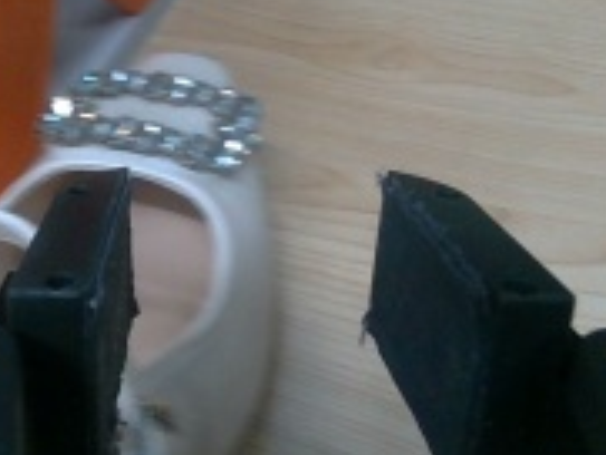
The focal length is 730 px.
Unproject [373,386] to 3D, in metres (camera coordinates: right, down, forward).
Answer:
(0.017, 0.040, 0.192)

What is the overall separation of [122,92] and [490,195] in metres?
0.112

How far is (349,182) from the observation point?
0.754 feet

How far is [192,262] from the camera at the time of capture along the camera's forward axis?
0.200 meters

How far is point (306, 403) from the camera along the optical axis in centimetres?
18.9

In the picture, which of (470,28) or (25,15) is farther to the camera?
(470,28)

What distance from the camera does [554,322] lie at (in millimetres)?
77

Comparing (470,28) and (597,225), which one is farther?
(470,28)

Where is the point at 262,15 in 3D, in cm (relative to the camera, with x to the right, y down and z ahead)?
(-1.6, -8.2, 27.9)

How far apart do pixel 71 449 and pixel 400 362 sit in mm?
45

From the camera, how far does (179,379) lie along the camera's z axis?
141mm

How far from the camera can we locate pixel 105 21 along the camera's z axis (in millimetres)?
265

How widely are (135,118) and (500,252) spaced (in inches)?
4.81

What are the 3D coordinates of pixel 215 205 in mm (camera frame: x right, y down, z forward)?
(-21, -5, 175)

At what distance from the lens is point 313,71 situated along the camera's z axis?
0.260 meters

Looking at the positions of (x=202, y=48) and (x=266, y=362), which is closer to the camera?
(x=266, y=362)

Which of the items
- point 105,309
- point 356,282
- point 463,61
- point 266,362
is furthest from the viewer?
point 463,61

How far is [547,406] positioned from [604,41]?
216mm

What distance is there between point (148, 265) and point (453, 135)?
0.106 meters

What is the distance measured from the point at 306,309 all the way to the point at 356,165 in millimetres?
54

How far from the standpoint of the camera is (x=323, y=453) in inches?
7.15

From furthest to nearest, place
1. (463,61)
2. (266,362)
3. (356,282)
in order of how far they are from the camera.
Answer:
1. (463,61)
2. (356,282)
3. (266,362)

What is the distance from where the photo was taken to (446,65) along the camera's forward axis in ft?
0.853
